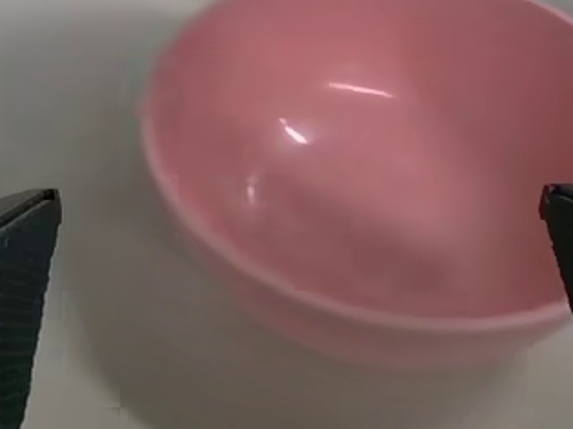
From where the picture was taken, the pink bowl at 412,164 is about 24.5 centimeters away.
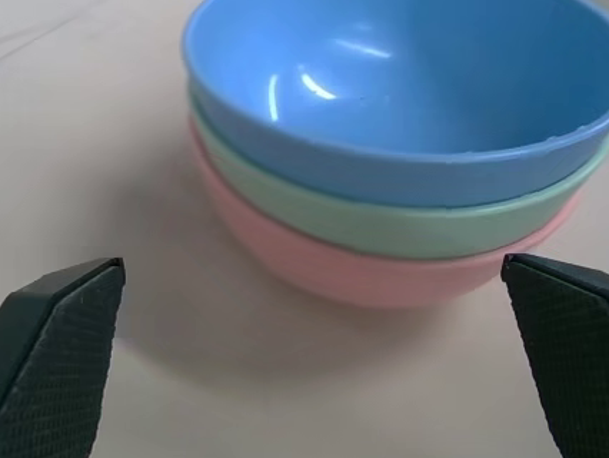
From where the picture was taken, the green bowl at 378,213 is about 13.8 centimeters away.
